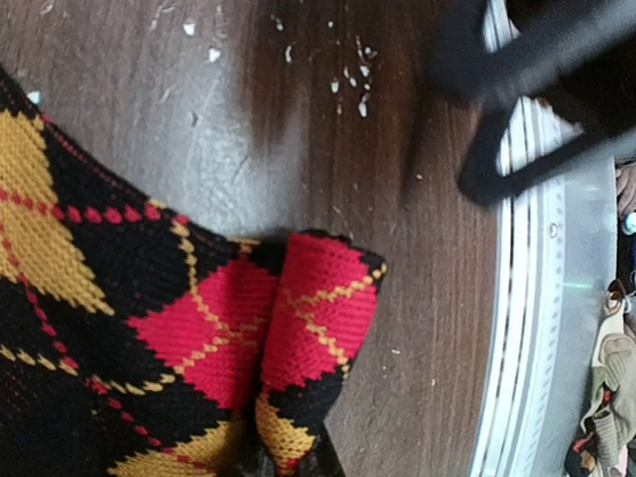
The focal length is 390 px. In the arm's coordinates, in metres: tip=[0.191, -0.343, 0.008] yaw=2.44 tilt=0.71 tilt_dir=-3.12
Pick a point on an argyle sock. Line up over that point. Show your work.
Argyle sock: at (44, 327)
Going straight down, the gripper lands at: (271, 424)
Gap right in the image ~ -0.055 m
Gap up in the image ~ 0.034 m
Image right, in the arm's axes = (cos(yaw), sin(yaw)) = (cos(2.44), sin(2.44)) = (-0.764, 0.645)
Image up, in the arm's axes = (-sin(yaw), cos(yaw)) = (-0.645, -0.764)
Move = gap right * image right + gap up * image up = -0.055 * (-0.764, 0.645) + 0.034 * (-0.645, -0.764) = (0.020, -0.061) m
Target = tip + move = (0.191, -0.343) + (0.020, -0.061) = (0.211, -0.404) m
Distance to move = sqrt(0.020**2 + (-0.061)**2) = 0.064 m
Lined up already (within 0.02 m)? 0.064 >= 0.02, so no
